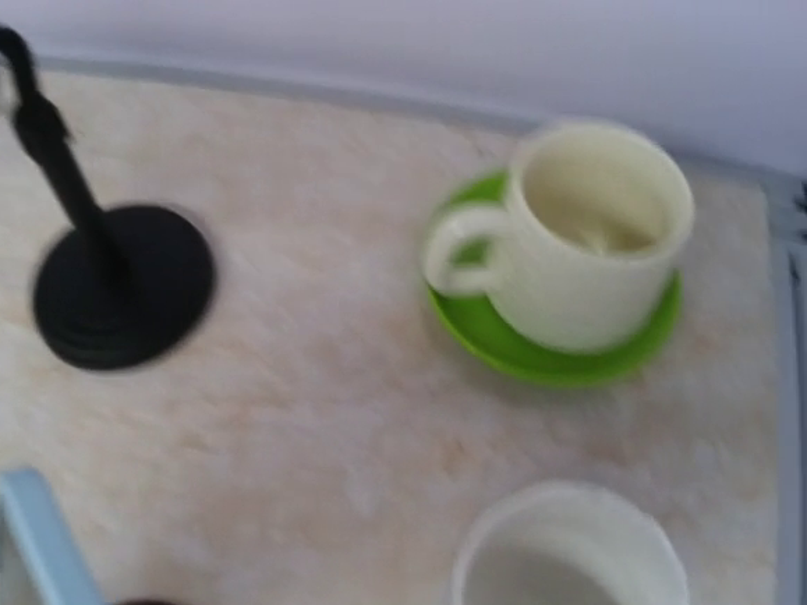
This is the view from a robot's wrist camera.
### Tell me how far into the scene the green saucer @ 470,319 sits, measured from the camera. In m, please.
0.392 m.

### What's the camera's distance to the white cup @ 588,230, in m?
0.395 m.

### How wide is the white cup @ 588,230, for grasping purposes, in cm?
9.3 cm.

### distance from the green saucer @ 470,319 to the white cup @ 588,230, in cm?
8.7 cm.

